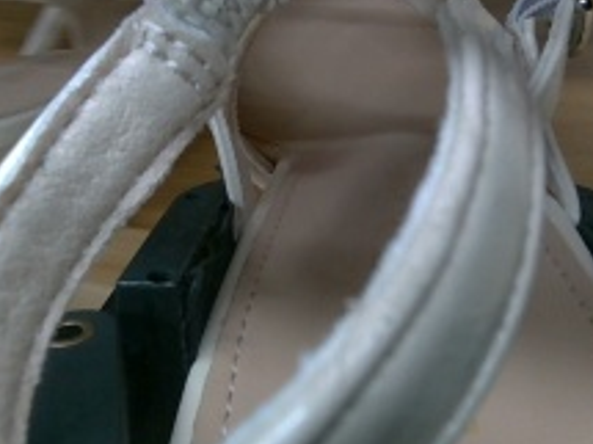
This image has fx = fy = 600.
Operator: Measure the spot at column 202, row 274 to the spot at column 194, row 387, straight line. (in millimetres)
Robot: Straight line: 14 millimetres.
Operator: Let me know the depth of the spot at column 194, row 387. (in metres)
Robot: It's 0.074 metres away.
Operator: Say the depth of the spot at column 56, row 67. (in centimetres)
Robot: About 18.8 centimetres from the camera.
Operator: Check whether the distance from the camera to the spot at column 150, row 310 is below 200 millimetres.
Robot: yes
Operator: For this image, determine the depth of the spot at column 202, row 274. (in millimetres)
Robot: 80 millimetres from the camera.
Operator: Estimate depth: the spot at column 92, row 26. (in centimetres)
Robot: Depth: 21.8 centimetres.
